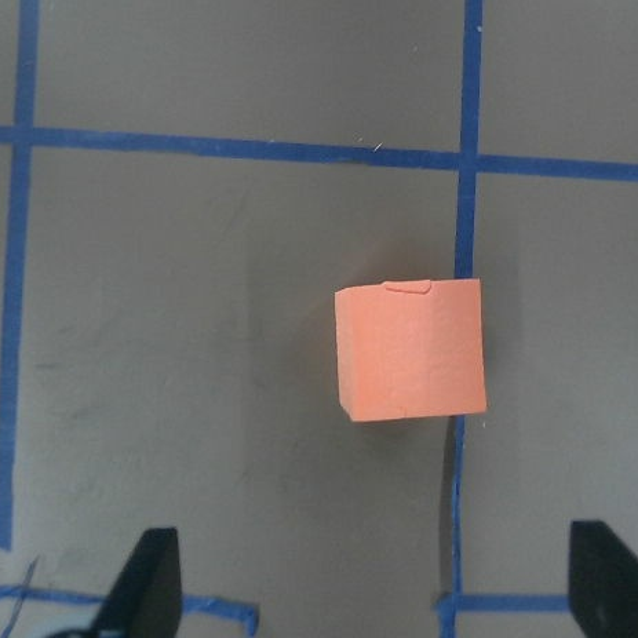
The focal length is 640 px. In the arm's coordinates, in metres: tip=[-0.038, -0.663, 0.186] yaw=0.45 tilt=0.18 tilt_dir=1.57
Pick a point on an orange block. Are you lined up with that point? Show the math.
Orange block: at (409, 335)
Going straight down, the gripper lands at: (322, 438)
Offset right in the picture ≈ 0.036 m
Offset up in the picture ≈ 0.053 m
Picture right, in the arm's axes = (cos(yaw), sin(yaw)) = (cos(0.45), sin(0.45)) = (0.900, 0.435)
Picture up, in the arm's axes = (-sin(yaw), cos(yaw)) = (-0.435, 0.900)
Move = offset right × picture right + offset up × picture up = 0.036 × (0.900, 0.435) + 0.053 × (-0.435, 0.900) = (0.009, 0.063) m
New position = tip + move = (-0.038, -0.663) + (0.009, 0.063) = (-0.029, -0.600) m
Distance to move = √(0.009² + 0.063²) = 0.064 m
Lined up (within 0.02 m)? 0.064 ≥ 0.02, so no
